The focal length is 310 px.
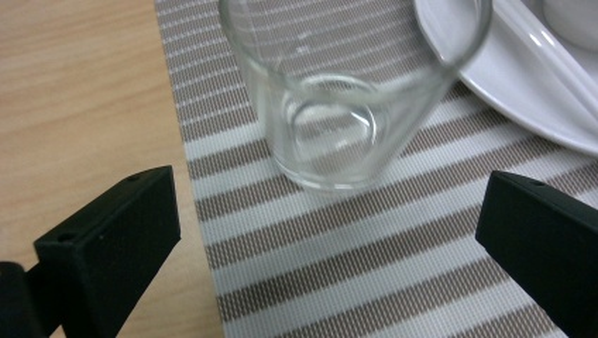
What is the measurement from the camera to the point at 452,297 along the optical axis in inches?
5.10

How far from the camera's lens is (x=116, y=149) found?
162mm

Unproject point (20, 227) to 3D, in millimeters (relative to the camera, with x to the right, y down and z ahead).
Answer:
(-136, 28, 148)

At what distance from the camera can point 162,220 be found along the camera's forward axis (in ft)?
0.271

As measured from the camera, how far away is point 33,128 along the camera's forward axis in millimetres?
169

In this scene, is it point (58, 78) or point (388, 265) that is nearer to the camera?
point (388, 265)

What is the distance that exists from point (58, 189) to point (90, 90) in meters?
0.061

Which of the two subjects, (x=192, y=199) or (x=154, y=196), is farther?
(x=192, y=199)

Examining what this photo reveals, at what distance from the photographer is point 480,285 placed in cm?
13.1

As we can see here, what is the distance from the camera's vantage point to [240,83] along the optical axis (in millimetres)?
175

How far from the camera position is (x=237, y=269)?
137 millimetres

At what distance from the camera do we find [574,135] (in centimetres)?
13.9

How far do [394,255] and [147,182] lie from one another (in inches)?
4.19

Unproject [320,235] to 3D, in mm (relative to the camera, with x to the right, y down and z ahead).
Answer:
(10, 31, 141)

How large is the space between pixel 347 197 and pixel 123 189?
0.324 ft

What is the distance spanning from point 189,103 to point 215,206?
6.3 cm

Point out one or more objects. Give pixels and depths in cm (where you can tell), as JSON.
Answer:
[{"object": "clear empty glass", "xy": [332, 106]}, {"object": "striped placemat", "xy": [365, 280], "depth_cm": 13.3}]

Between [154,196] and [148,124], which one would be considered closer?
[154,196]
